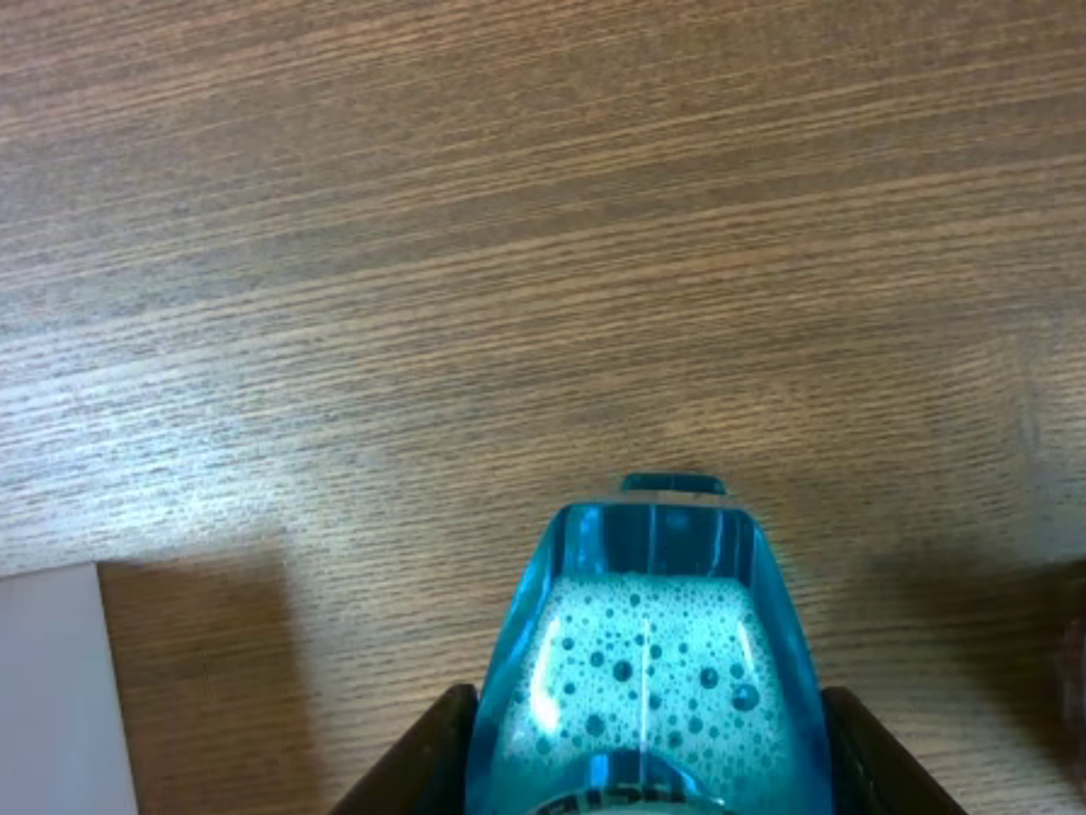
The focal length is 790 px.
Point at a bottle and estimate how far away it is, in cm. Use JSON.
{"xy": [648, 748], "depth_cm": 7.1}
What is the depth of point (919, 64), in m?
0.205
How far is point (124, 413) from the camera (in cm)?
21.5
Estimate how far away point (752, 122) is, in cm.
20.7
